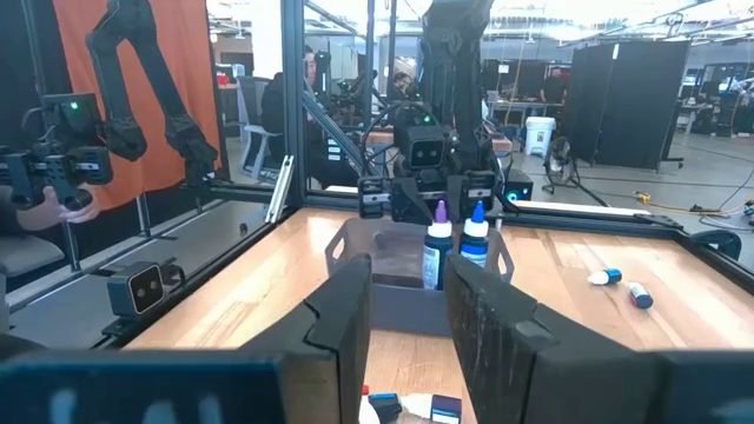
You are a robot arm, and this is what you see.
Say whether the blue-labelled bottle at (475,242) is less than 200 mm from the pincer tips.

No.

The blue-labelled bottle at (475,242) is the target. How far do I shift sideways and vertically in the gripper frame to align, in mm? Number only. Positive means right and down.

(102, 128)

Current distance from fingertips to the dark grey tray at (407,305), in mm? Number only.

278

